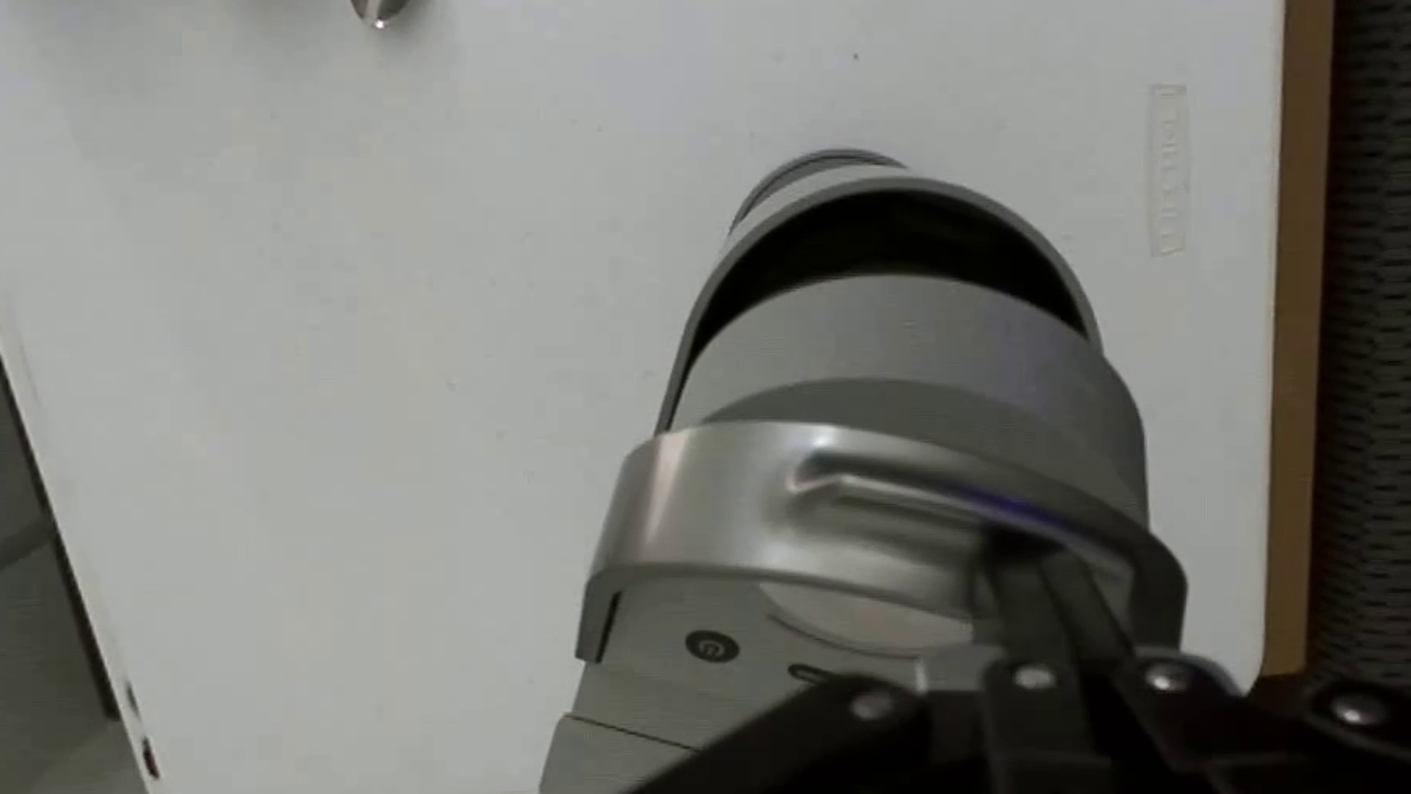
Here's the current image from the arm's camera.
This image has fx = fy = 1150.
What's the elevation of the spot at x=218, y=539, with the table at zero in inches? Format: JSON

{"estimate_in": 0.0}

